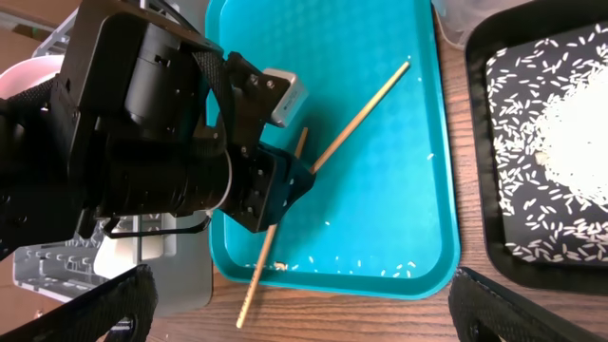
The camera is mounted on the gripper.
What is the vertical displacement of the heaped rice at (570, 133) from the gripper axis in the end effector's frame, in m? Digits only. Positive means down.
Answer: -0.005
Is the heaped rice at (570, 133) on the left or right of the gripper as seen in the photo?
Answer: right
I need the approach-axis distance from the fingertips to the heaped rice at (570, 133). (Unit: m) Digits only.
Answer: 0.136
